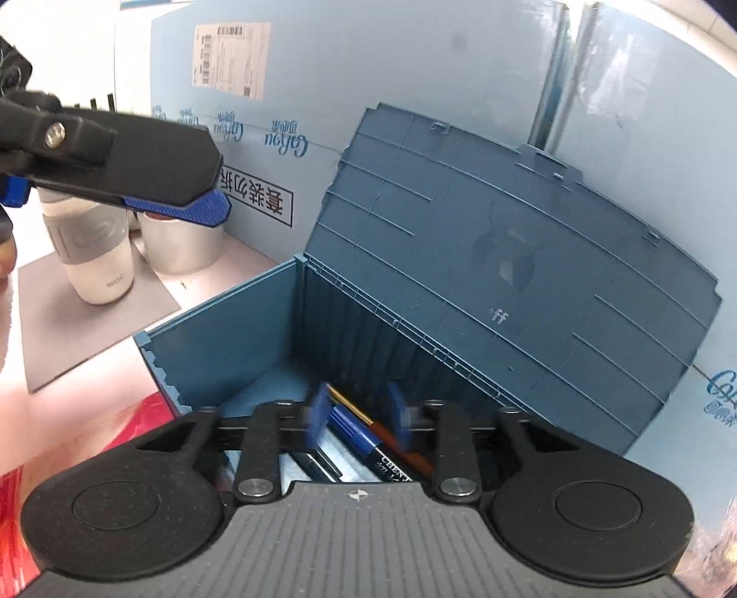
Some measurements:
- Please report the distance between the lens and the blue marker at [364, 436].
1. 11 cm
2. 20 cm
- 2.
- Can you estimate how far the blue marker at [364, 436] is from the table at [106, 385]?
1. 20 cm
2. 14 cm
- 1.
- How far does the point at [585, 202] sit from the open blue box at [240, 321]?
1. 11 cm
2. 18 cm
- 2.
